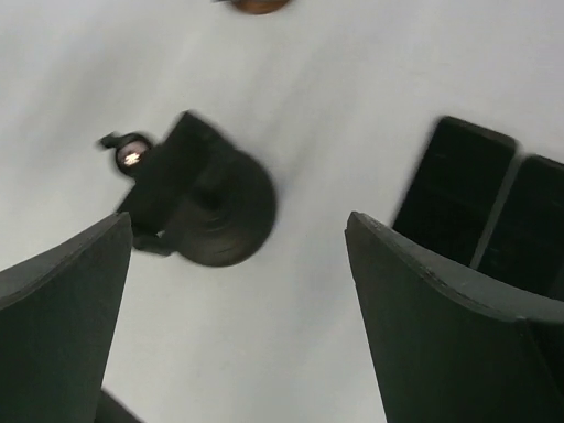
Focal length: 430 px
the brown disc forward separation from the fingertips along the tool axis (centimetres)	32.6
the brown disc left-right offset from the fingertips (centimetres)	right: 1.3
